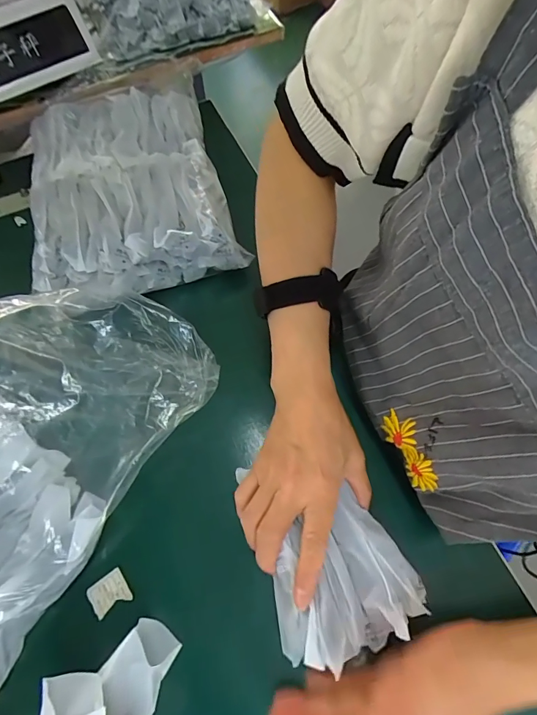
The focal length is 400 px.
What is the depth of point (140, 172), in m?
0.43
